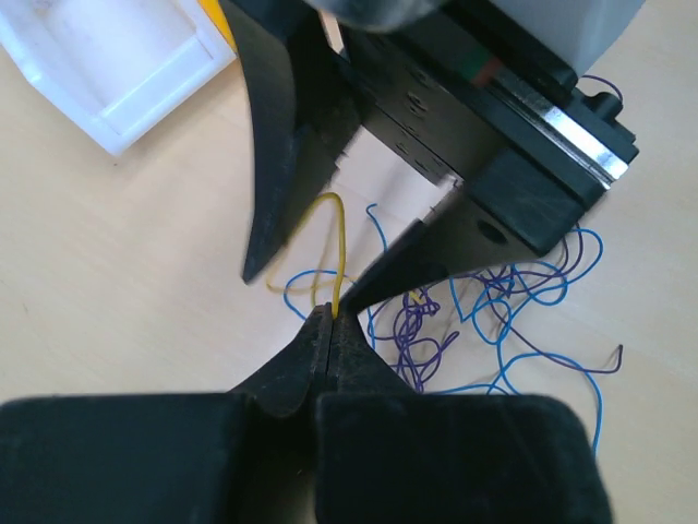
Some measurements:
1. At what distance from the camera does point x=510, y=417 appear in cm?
approximately 3.3 cm
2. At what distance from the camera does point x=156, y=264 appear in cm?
approximately 33.6 cm
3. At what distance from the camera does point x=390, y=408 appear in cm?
approximately 3.3 cm
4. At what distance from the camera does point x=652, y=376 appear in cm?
approximately 29.1 cm
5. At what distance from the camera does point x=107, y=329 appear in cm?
approximately 33.4 cm
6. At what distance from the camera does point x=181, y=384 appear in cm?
approximately 32.4 cm
